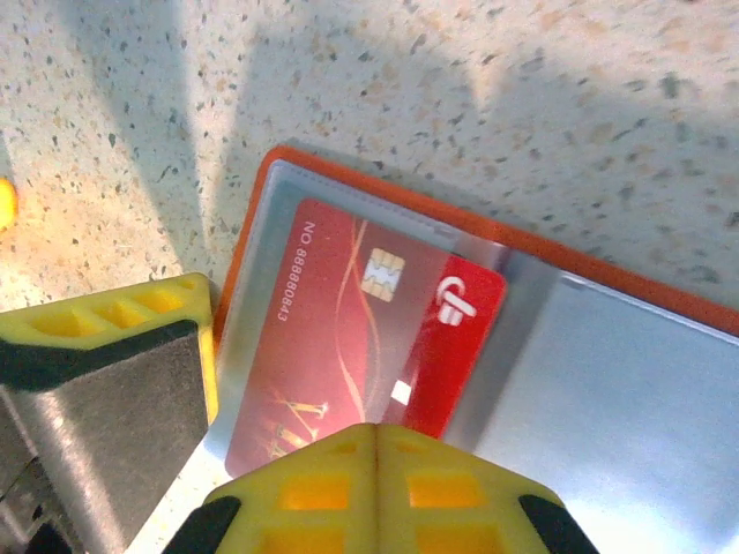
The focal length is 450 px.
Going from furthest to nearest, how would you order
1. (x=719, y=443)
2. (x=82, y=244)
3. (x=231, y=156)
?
1. (x=82, y=244)
2. (x=231, y=156)
3. (x=719, y=443)

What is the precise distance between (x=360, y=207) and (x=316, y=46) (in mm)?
45

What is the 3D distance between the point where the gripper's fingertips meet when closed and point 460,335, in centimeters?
3.1

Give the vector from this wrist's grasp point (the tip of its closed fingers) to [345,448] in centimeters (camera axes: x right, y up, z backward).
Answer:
(-0.6, 0.5, 1.3)

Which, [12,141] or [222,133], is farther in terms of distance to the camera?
[12,141]

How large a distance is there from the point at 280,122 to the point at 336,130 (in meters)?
0.018

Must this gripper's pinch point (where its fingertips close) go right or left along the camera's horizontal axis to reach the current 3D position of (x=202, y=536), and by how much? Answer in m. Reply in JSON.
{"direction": "left", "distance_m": 0.022}

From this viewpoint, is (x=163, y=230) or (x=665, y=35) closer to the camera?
(x=665, y=35)

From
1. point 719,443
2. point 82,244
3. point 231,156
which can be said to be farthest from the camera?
point 82,244

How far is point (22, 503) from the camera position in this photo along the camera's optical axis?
7.8 cm

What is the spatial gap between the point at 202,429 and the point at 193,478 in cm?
4.8

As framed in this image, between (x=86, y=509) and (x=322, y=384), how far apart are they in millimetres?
56

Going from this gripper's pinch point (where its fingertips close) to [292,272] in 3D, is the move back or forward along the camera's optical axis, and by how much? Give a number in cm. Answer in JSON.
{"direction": "forward", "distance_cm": 2.5}

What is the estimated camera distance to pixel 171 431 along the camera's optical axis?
0.338ft

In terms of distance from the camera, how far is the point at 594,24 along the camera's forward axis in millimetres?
93

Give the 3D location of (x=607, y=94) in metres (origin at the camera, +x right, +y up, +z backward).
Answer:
(0.050, 0.039, -0.094)

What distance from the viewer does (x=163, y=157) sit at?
14.0 centimetres

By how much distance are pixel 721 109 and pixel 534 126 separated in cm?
3.4

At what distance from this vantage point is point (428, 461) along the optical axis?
73 mm

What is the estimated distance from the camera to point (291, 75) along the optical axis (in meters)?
0.120

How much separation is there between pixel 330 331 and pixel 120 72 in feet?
0.357

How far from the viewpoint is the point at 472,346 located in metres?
0.102

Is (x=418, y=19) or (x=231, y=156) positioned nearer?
(x=418, y=19)

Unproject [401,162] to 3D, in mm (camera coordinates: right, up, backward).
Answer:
(7, 30, -112)

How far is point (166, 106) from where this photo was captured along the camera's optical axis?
13.7 centimetres

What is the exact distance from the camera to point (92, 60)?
0.146 metres

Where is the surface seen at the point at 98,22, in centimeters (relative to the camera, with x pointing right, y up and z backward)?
(-8.7, 8.3, -14.3)
